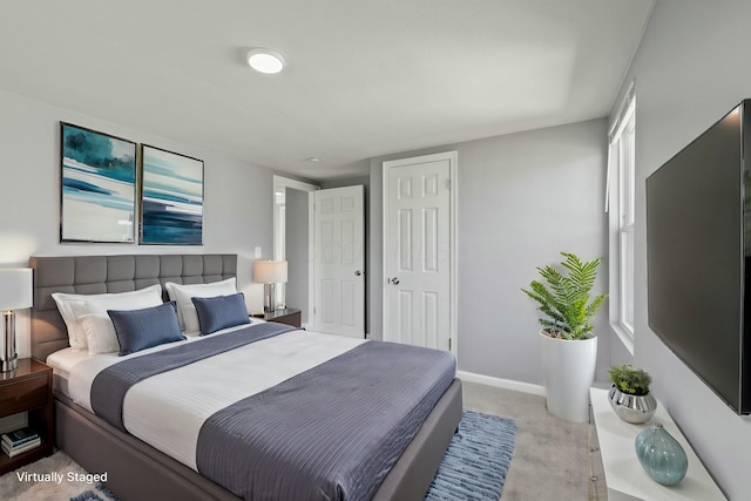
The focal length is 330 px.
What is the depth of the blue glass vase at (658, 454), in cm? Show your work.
Edge pixels: (639, 432), (682, 480)
True size: about 20.2 cm
Apparent size = sqrt((682 - 639)^2 + (480 - 432)^2) = 64 px
Depth = focal length * true size / apparent size = 330 * 20.2 / 64 = 104.2 cm
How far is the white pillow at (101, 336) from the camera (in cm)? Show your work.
Edge pixels: (93, 313), (105, 353)
True size: about 28.2 cm
Apparent size = sqrt((105 - 93)^2 + (353 - 313)^2) = 42 px
Depth = focal length * true size / apparent size = 330 * 28.2 / 42 = 221.6 cm
